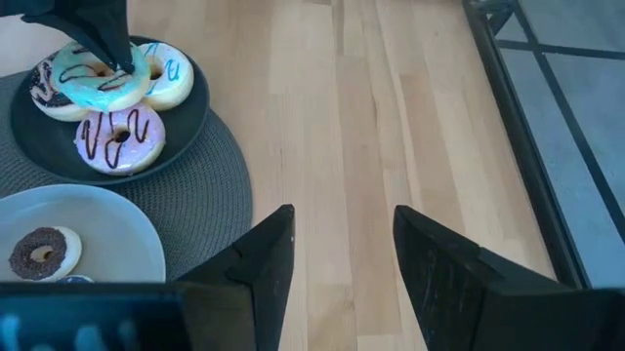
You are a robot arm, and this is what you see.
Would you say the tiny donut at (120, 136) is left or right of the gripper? left
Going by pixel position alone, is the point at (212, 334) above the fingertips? no
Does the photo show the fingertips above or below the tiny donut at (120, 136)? below
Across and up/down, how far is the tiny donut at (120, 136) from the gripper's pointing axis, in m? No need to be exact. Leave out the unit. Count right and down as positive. -0.21, 0.02
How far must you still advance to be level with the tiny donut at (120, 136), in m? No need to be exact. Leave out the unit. 0.22
